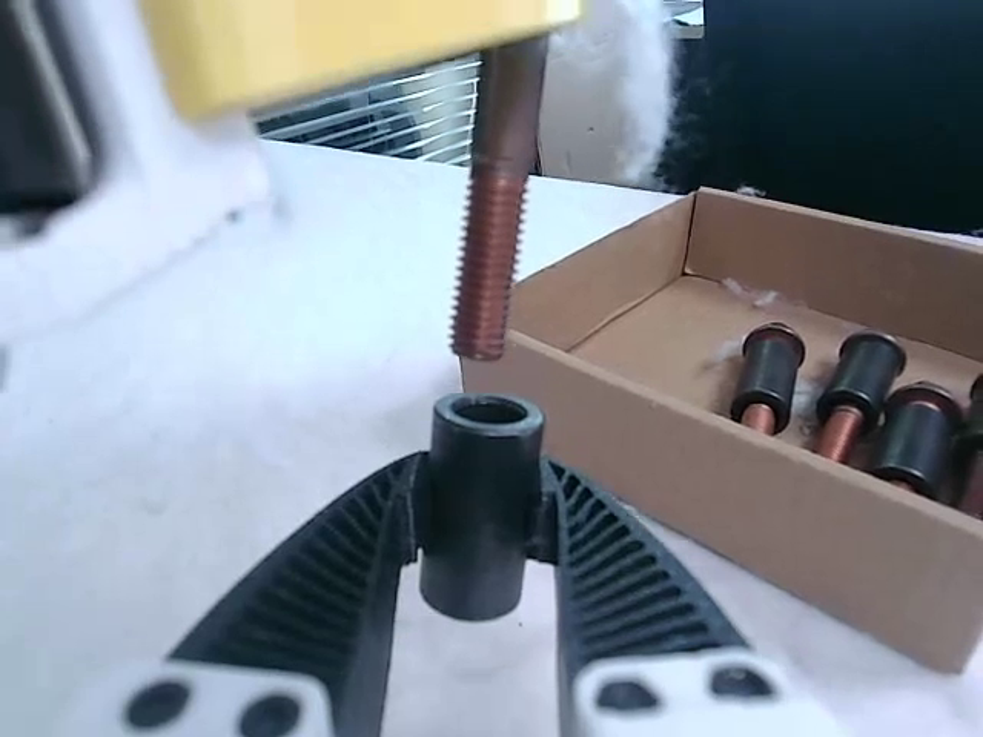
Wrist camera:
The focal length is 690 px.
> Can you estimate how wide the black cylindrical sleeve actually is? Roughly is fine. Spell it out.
two centimetres
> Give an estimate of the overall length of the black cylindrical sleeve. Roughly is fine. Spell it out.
four centimetres
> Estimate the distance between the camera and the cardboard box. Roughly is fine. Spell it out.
eighteen centimetres
